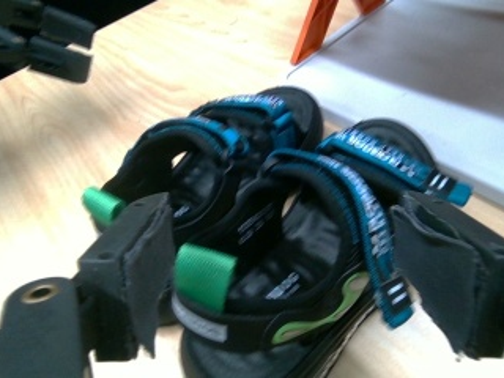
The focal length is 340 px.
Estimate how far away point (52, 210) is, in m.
0.27
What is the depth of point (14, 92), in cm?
39.9
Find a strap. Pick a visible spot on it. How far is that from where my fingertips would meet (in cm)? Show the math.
Where the fingertips would meet: at (281, 208), depth ≈ 11.2 cm
Strap: at (352, 142), depth ≈ 18.4 cm
Ahead = object depth - fingertip depth = 18.4 - 11.2 = 7.2 cm
Right of the fingertips ≈ 4.4 cm
Down from the fingertips ≈ -3.1 cm
Straight-line distance = √(ahead² + right² + down²) = √(7.2² + 4.4² + (-3.1)²) = 9.0 cm
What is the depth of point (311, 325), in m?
0.13
